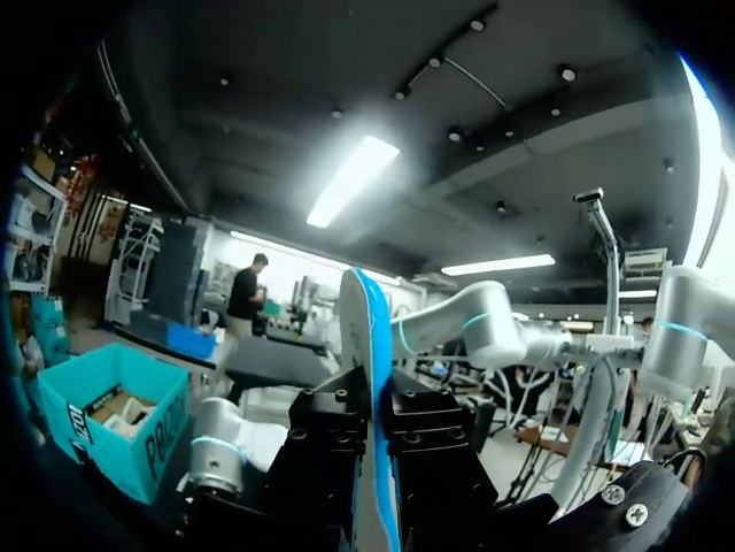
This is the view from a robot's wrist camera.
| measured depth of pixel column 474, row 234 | 145.0 inches |
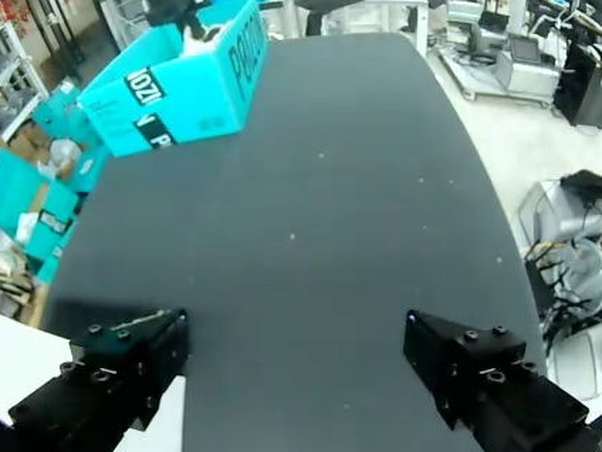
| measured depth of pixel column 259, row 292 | 12.7 inches |
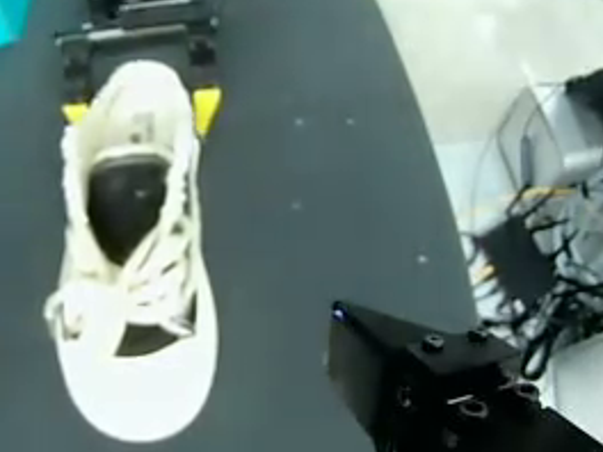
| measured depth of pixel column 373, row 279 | 13.2 inches |
